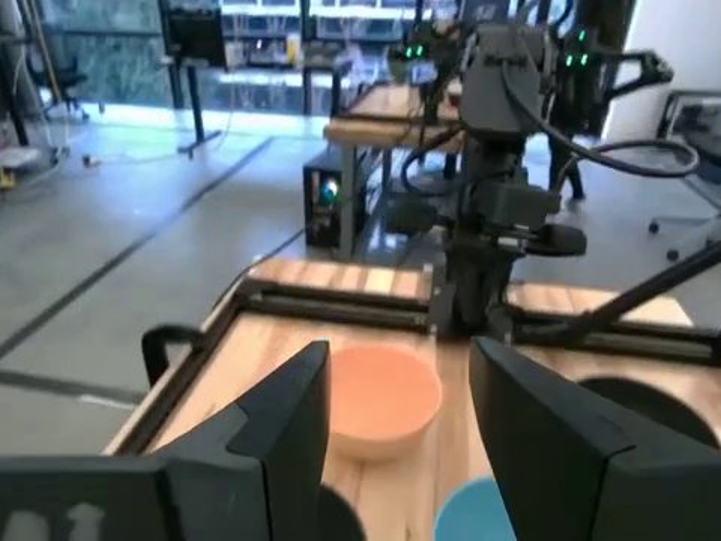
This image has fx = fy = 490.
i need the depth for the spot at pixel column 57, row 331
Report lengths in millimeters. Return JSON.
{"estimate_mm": 2194}
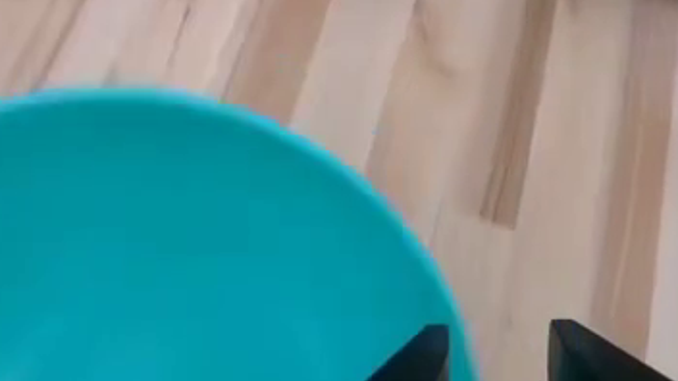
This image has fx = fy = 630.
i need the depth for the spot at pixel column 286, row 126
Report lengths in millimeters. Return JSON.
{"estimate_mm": 334}
